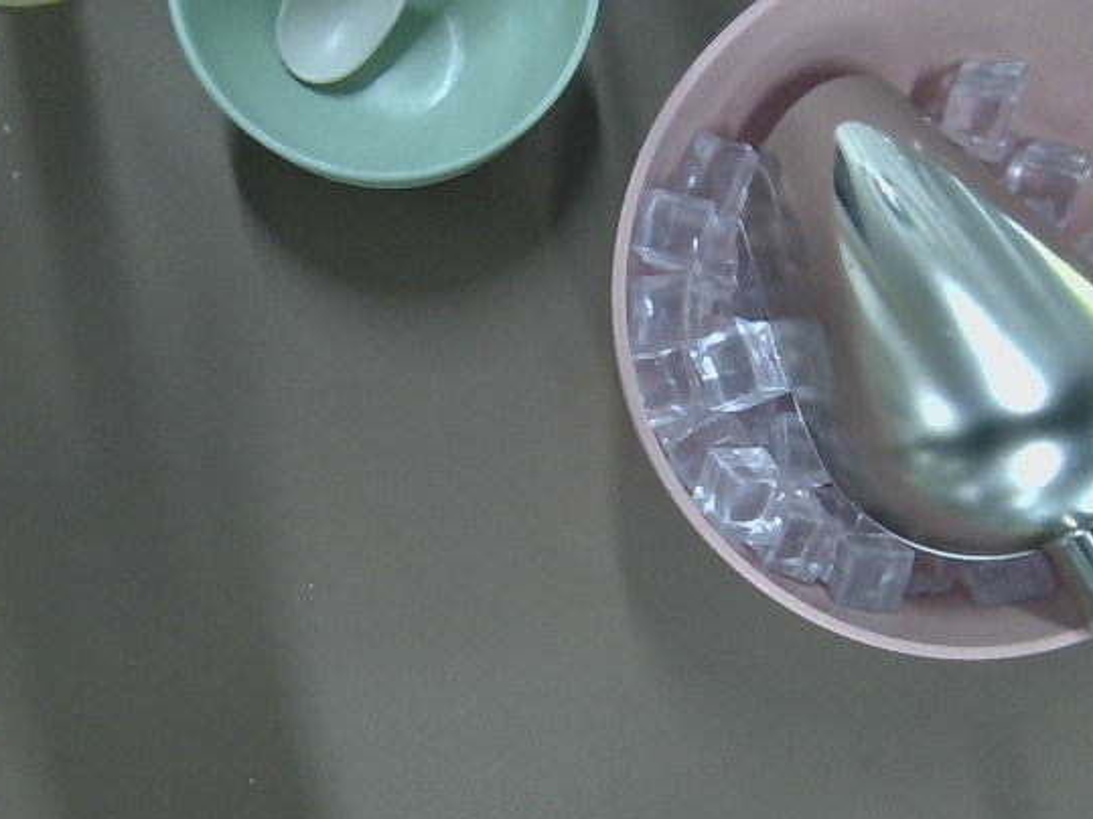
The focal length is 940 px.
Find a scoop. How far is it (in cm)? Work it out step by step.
Position in the image: (943, 329)
Edges: (847, 493), (1064, 243)
Size in pixels = √((1064 - 847)² + (493 - 243)²) = 331 px
Physical size ≈ 9.1 cm
Distance from the camera = focal length × physical size / size in pixels = 940 × 9.1 / 331 = 25.8 cm
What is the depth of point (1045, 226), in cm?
27.0
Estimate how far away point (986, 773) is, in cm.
35.4
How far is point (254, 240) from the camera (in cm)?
34.6
